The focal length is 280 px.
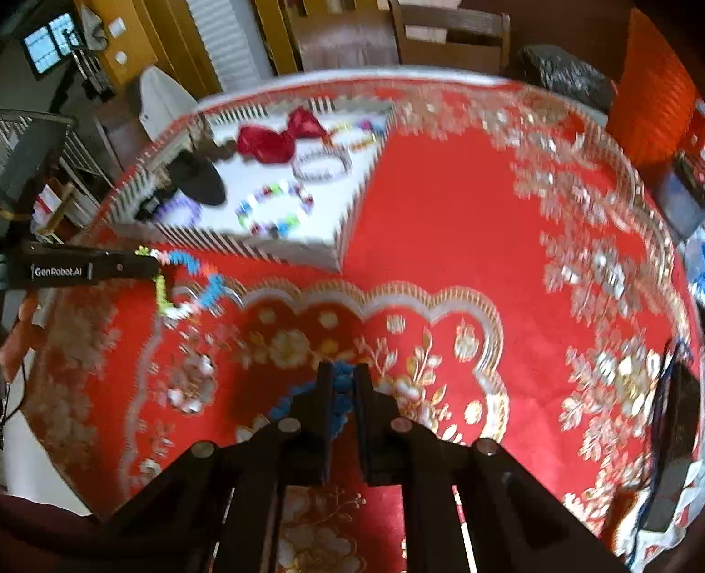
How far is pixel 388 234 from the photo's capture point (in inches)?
8.52

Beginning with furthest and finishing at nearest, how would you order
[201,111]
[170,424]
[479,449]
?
[201,111]
[170,424]
[479,449]

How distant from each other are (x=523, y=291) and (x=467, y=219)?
0.253 ft

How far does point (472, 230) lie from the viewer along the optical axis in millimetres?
210

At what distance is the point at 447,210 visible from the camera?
22.3 cm

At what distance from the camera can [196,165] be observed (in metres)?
0.259

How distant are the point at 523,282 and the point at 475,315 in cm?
5.2

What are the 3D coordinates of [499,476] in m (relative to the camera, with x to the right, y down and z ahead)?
(0.040, 0.049, 0.053)

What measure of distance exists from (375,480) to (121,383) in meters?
0.242

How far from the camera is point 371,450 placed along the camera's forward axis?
0.236 feet

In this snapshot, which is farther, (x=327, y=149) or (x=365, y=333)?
(x=327, y=149)

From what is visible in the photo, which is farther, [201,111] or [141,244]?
[201,111]

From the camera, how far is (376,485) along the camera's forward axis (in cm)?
6.5

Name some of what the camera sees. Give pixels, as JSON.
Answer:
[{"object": "wooden chair", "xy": [447, 34]}, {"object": "blue bead bracelet", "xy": [340, 388]}]

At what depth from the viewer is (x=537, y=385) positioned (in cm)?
14.4

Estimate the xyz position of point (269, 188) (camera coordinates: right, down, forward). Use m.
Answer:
(-0.082, -0.098, 0.256)

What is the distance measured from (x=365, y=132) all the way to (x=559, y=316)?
279 mm

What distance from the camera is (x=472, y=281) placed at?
0.187 metres
